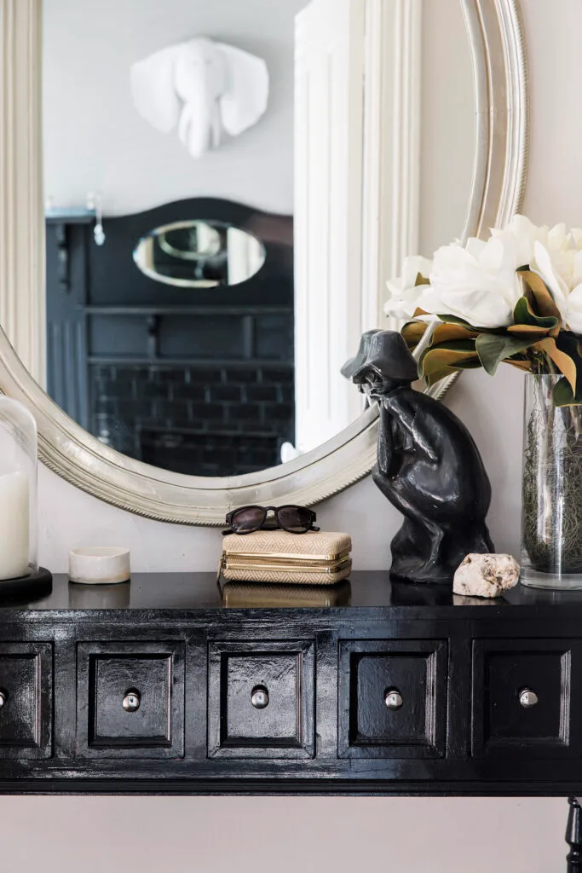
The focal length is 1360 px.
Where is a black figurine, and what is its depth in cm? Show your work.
Location: (423, 465)
Edge pixels: (378, 331), (450, 581)
Span in pixels = sqrt((450 - 378)^2 + (581 - 331)^2) = 260 px
Real span: about 39.5 cm
Distance from the camera = focal length * real span / span in pixels = 1360 * 39.5 / 260 = 206.6 cm
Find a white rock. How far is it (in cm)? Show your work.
Location: (486, 575)
Edge pixels: (452, 582), (518, 569)
Span in pixels = sqrt((518 - 452)^2 + (582 - 569)^2) = 67 px
Real span: about 9.6 cm
Distance from the camera = focal length * real span / span in pixels = 1360 * 9.6 / 67 = 194.9 cm
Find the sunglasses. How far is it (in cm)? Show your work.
Location: (280, 518)
Edge pixels: (226, 520), (315, 518)
Span in pixels = sqrt((315 - 226)^2 + (520 - 518)^2) = 89 px
Real span: about 13.6 cm
Distance from the camera = focal length * real span / span in pixels = 1360 * 13.6 / 89 = 207.8 cm
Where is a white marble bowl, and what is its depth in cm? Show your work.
Location: (99, 566)
Edge pixels: (69, 566), (129, 566)
Span in pixels = 129 - 69 = 60 px
Real span: about 9.2 cm
Distance from the camera = focal length * real span / span in pixels = 1360 * 9.2 / 60 = 208.5 cm
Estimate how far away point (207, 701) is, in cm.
190.8
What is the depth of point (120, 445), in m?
2.201
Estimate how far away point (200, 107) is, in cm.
217.7
